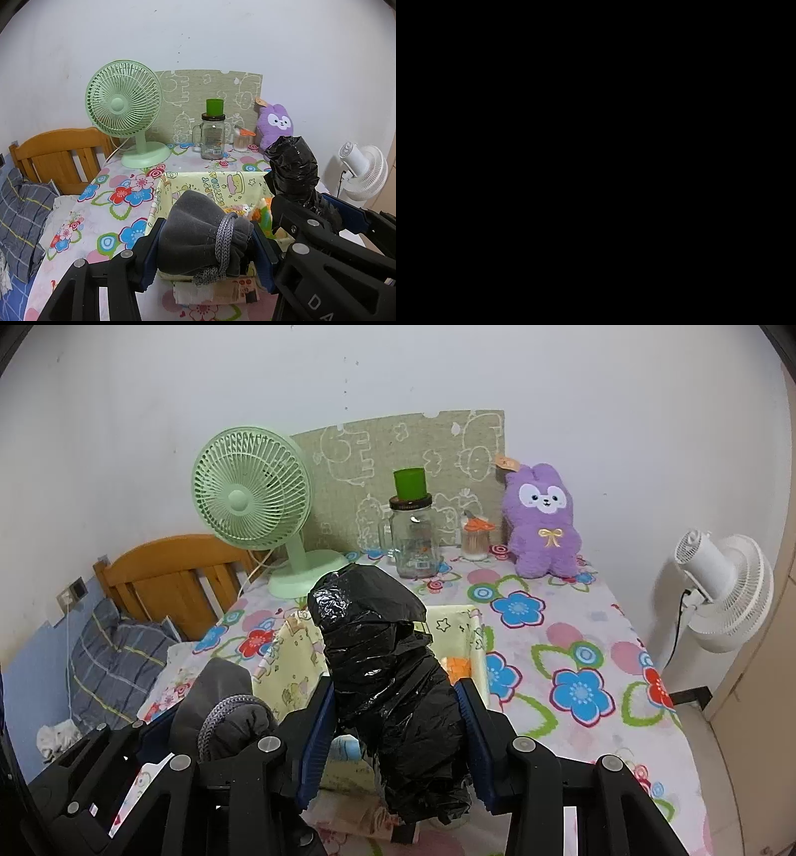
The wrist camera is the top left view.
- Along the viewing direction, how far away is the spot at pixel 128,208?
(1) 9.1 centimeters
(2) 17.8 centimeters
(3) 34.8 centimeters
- (3) 34.8 centimeters
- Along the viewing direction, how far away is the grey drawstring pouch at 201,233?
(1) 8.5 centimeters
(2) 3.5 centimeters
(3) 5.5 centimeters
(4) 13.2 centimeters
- (1) 8.5 centimeters
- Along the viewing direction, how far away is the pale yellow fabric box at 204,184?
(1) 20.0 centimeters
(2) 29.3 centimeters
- (2) 29.3 centimeters
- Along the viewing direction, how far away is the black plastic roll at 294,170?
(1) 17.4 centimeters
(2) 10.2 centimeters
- (2) 10.2 centimeters
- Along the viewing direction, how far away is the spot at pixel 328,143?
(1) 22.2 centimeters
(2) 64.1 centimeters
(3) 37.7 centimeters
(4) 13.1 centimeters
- (2) 64.1 centimeters
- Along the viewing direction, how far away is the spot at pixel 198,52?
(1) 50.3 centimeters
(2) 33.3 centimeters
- (1) 50.3 centimeters
